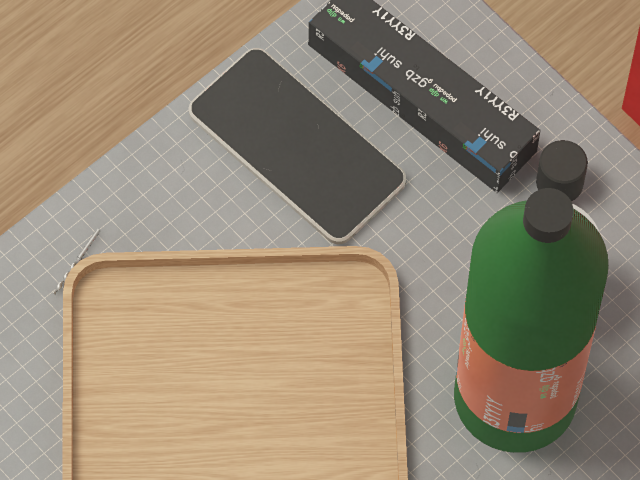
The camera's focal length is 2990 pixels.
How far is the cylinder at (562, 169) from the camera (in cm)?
216.3
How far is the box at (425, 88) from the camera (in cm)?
221.3
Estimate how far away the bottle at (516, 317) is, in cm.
196.3
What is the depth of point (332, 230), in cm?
216.4
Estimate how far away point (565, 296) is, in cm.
188.0
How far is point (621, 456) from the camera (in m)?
2.10
